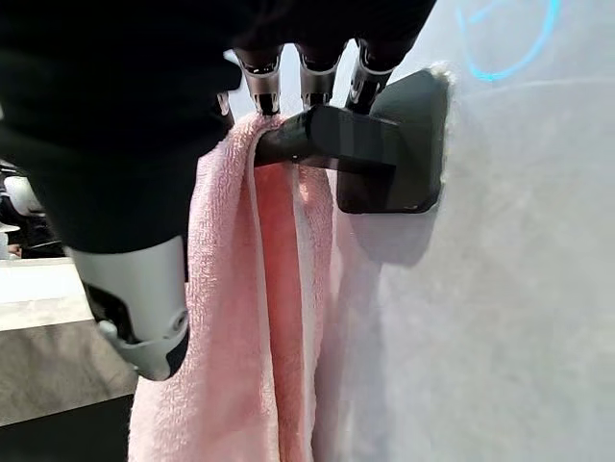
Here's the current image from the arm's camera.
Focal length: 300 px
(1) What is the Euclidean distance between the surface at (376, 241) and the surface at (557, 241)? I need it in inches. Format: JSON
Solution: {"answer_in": 3.7}
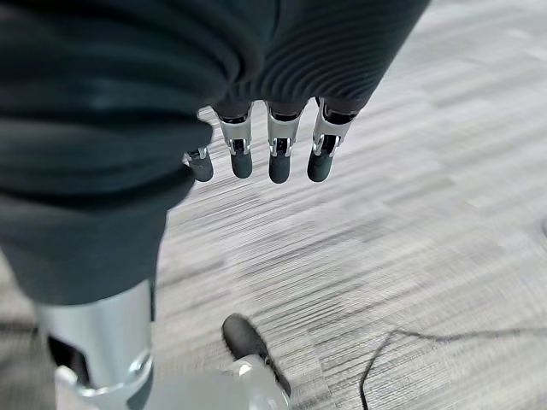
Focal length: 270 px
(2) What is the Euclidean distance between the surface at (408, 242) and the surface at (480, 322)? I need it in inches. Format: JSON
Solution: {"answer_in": 7.3}
